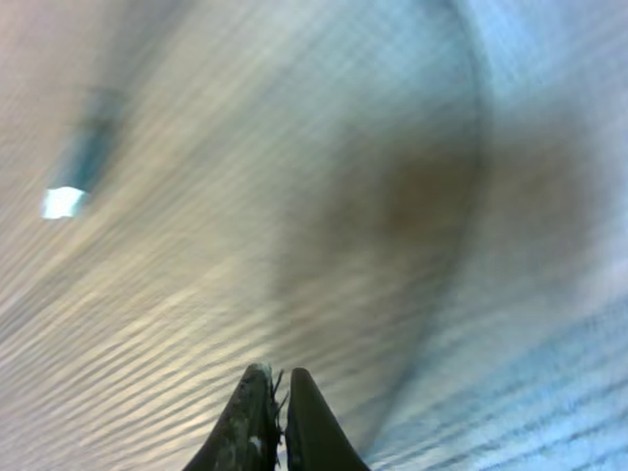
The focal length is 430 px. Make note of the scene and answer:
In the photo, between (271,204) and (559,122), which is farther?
(271,204)

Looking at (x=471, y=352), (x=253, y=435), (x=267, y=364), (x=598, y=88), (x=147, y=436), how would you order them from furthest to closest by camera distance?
(x=147, y=436)
(x=267, y=364)
(x=471, y=352)
(x=598, y=88)
(x=253, y=435)

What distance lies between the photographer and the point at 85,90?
5.91 inches

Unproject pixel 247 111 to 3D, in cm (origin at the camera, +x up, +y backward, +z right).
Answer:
(3.9, -13.3, -2.1)

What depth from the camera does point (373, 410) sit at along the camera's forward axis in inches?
5.48

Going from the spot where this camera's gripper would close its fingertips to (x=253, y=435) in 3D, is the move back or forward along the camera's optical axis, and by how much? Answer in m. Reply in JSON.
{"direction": "back", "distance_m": 0.032}

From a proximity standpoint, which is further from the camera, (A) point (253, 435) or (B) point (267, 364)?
(B) point (267, 364)

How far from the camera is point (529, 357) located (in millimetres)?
122

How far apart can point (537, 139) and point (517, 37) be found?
0.085 feet

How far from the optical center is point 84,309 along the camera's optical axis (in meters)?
0.17

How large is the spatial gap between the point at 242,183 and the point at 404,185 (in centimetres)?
5.2

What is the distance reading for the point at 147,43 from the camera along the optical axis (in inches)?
5.48

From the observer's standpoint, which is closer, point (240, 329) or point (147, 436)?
point (240, 329)

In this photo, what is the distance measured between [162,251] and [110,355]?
0.06 metres

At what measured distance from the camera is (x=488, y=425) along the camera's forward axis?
0.13 meters

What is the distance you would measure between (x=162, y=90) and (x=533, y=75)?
111 mm

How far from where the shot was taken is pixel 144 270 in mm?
157

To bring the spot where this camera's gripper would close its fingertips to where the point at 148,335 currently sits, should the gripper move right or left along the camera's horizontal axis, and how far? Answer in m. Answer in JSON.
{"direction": "left", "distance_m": 0.058}

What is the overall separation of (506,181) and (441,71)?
0.111 ft

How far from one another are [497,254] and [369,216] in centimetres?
3.6

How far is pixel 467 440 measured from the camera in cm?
13.2

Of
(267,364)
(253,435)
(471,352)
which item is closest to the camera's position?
(253,435)

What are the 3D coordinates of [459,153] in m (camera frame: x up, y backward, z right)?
(0.022, -0.117, 0.039)

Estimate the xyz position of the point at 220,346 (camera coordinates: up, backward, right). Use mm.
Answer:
(-40, -153, -34)

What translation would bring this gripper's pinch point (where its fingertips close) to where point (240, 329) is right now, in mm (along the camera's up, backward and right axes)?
(1, -54, -20)

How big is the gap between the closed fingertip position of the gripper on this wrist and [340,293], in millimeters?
46

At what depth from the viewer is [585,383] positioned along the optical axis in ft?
0.39
